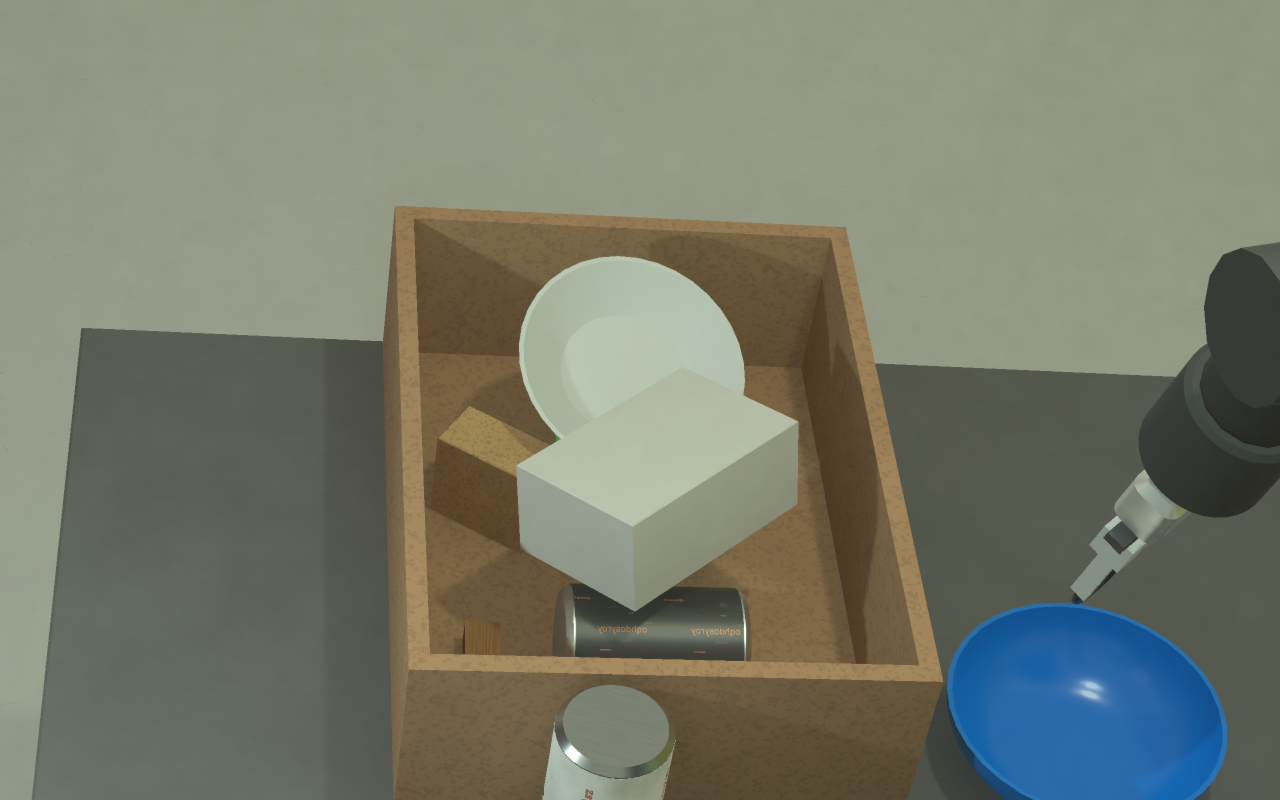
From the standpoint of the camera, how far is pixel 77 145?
2.985 metres

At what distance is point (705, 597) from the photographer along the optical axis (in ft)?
5.388

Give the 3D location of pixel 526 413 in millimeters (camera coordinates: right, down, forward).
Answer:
(-76, 9, 1846)

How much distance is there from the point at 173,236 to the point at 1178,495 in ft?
5.895

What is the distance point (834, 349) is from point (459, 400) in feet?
0.826

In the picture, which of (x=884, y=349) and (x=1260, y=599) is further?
(x=884, y=349)

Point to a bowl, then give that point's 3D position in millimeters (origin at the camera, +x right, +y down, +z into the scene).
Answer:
(1083, 708), at (274, 191, 1713)

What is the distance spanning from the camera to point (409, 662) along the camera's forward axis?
4.975ft

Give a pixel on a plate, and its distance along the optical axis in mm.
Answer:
(619, 338), 1767 mm

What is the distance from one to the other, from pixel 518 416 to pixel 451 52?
1.422 m

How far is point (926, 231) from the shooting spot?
306.6 cm

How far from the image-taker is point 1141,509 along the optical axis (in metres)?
1.288

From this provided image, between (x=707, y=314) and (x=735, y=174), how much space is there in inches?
52.73

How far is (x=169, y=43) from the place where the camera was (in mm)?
3140

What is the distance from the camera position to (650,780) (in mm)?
1490

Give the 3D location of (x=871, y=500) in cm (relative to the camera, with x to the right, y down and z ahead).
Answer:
(14.1, 6.1, 169.4)

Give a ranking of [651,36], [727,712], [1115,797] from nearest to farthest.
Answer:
[727,712], [1115,797], [651,36]

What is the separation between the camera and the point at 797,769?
5.249 ft

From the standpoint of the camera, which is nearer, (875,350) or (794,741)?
(794,741)
